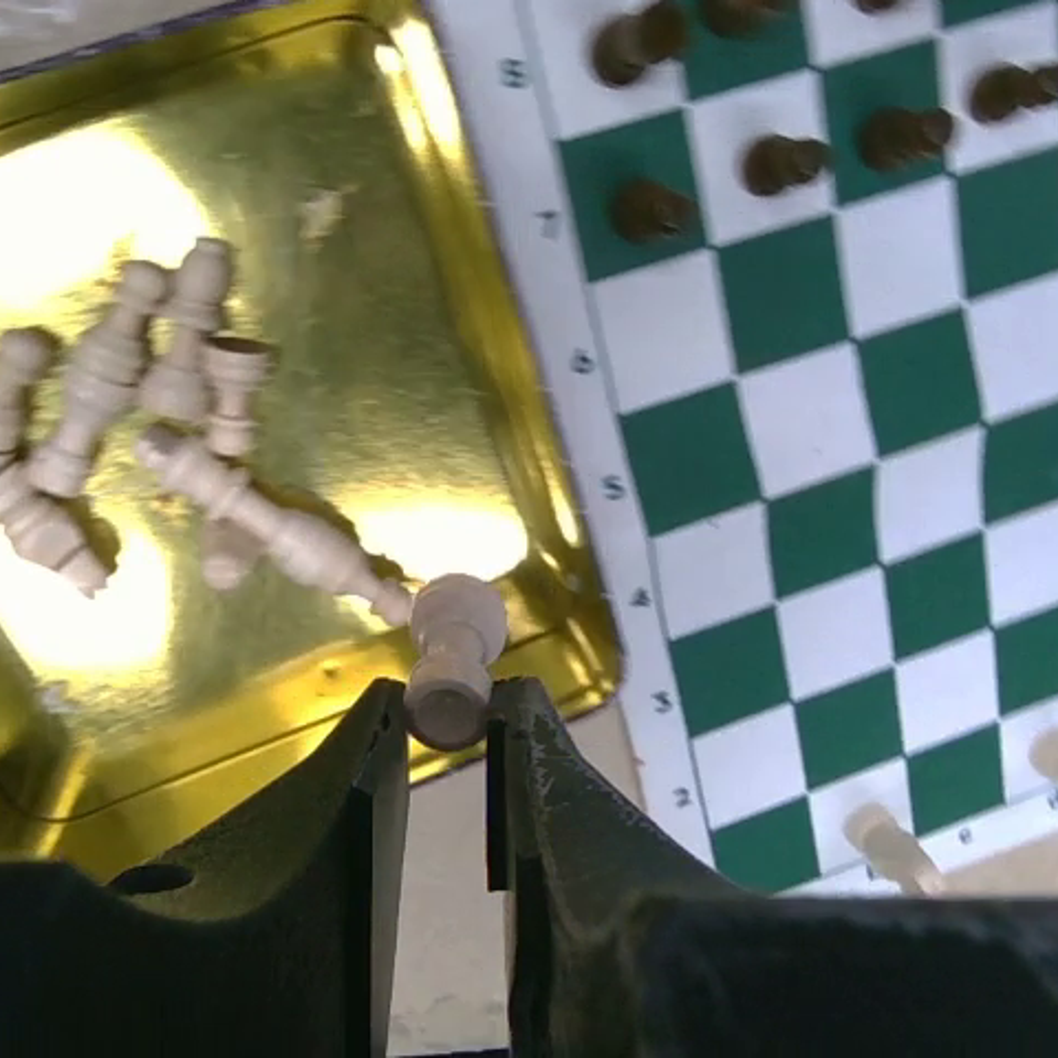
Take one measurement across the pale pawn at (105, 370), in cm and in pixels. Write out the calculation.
Actual span ≈ 5.8 cm
Endpoints: (58, 494), (147, 264)
Span in the image = sqrt((147 - 58)^2 + (494 - 264)^2) = 247 px
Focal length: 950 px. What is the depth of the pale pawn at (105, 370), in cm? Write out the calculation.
Distance = focal length * actual span / span in the image = 950 * 5.8 / 247 = 22.3 cm
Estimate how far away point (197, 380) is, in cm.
22.4
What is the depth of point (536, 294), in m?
0.251
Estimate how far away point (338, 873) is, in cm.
7.7
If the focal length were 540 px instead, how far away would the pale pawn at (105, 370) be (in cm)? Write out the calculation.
Distance = focal length * actual span / span in the image = 540 * 5.8 / 247 = 12.7 cm
